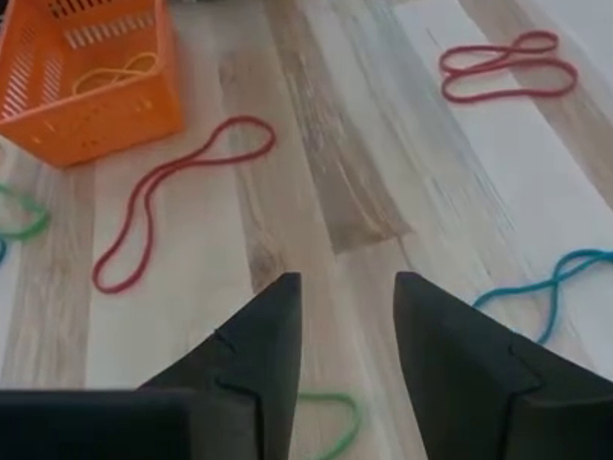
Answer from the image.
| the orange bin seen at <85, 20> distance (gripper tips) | 361 mm |
